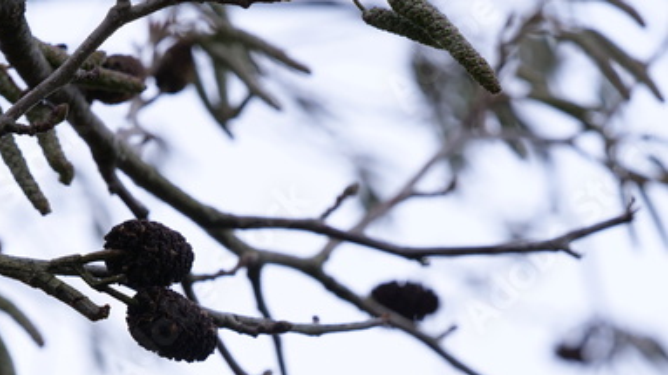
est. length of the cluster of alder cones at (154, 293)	2.6 cm
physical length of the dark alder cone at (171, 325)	1.6 cm
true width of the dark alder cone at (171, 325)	1.0 cm
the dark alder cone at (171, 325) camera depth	30.2 cm
